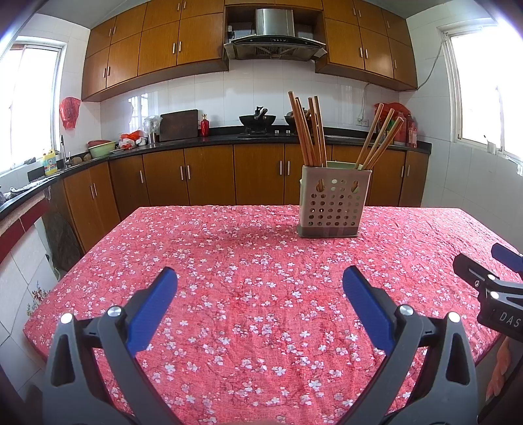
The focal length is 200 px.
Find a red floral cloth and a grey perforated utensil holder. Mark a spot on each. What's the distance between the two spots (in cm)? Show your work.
Red floral cloth: pixel (260, 334), depth ≈ 19.5 cm
Grey perforated utensil holder: pixel (333, 192), depth ≈ 34.6 cm
Offset in the image plane ≈ 21.6 cm
Depth offset = 34.6 - 19.5 = 15.1 cm
Straight-line distance = √(offset in the image plane² + depth offset²) = √(21.6² + 15.1²) = 26.4 cm
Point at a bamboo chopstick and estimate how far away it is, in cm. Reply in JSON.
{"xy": [365, 162], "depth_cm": 31.8}
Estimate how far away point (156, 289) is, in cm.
8.4
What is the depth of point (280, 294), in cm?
25.3
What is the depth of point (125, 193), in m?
1.467
